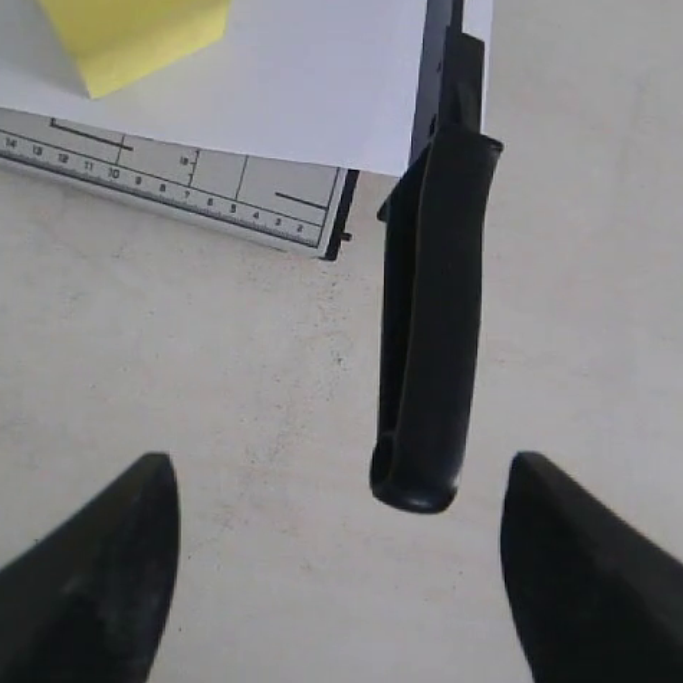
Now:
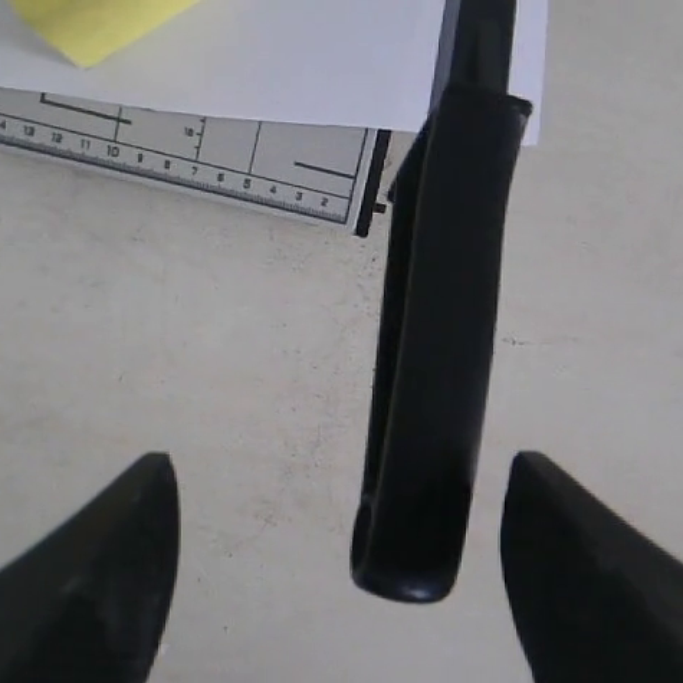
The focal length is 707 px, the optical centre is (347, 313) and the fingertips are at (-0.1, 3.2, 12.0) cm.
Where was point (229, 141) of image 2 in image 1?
[219, 171]
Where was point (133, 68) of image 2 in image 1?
[137, 102]
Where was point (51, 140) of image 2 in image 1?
[57, 160]
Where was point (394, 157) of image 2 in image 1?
[362, 192]
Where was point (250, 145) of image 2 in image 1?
[238, 176]
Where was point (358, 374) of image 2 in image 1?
[315, 388]
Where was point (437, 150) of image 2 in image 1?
[433, 174]
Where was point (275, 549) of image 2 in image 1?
[232, 552]
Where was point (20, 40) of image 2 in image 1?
[44, 70]
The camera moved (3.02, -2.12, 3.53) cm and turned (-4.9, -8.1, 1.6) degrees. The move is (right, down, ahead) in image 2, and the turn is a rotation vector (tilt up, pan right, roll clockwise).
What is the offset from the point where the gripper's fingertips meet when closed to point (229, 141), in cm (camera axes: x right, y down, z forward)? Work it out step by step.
Same point in image 1: (219, 171)
Lens distortion: small
Without the rotation = (219, 171) rotated by (4.9, 8.1, -1.6) degrees = (314, 112)
Parallax in x = 314 - 229 = 85 px
Pixels from centre = 314 - 347 = -33 px
Depth = (focal length * move right - pixels from centre * move ahead) / parallax = (707 * 3.02 - (-33) * 3.53) / 85 = (2135.14 - (-116.49)) / 85 = 2251.63 / 85 = 26.5 cm
Right of the camera = (x - centre x) * depth / focal length = (229 - 347) * 26.5 / 707 = -4.4 cm
Down from the camera = (y - centre y) * depth / focal length = (141 - 313) * 26.5 / 707 = -6.4 cm
Offset = (right, down, depth) - fingertips = (-4.4, -6.4, 26.5) - (-0.1, 3.2, 12.0) = (-4.3, -9.6, 14.5) cm
Between the fingers? no
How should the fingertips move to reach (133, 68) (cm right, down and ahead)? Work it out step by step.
Same point in image 1: (137, 102)
Lens distortion: small
Without the rotation = (137, 102) rotated by (4.9, 8.1, -1.6) degrees = (231, 47)
Parallax in x = 231 - 133 = 98 px
Pixels from centre = 231 - 347 = -116 px
Depth = (focal length * move right - pixels from centre * move ahead) / parallax = (707 * 3.02 - (-116) * 3.53) / 98 = (2135.14 - (-409.48)) / 98 = 2544.62 / 98 = 26.0 cm
Right of the camera = (x - centre x) * depth / focal length = (133 - 347) * 26.0 / 707 = -7.9 cm
Down from the camera = (y - centre y) * depth / focal length = (68 - 313) * 26.0 / 707 = -9.0 cm
Offset = (right, down, depth) - fingertips = (-7.9, -9.0, 26.0) - (-0.1, 3.2, 12.0) = (-7.8, -12.2, 14.0) cm
Between the fingers? no
